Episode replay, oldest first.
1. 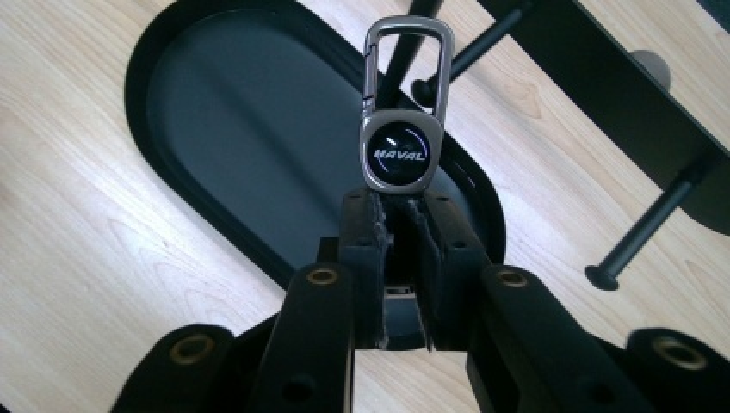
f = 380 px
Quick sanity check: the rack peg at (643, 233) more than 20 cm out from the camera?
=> No.
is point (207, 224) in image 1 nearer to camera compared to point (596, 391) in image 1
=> No.
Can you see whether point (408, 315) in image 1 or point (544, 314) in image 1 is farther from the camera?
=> Point (408, 315) in image 1.
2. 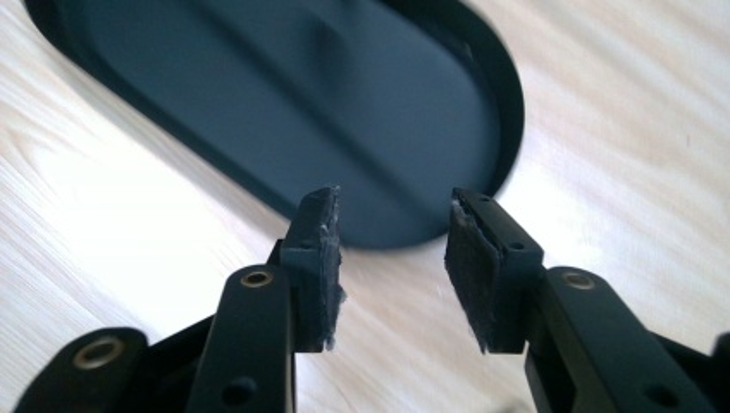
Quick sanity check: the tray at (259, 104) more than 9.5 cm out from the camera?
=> Yes.
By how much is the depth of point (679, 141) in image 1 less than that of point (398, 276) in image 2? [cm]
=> 11.3 cm.
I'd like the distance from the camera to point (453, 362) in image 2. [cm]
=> 20.7 cm.
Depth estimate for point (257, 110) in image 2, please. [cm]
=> 21.9 cm.
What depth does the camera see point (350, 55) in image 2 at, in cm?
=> 22.6 cm.
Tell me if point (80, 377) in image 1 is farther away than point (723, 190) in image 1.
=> Yes.
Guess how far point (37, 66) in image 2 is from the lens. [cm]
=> 21.8 cm.
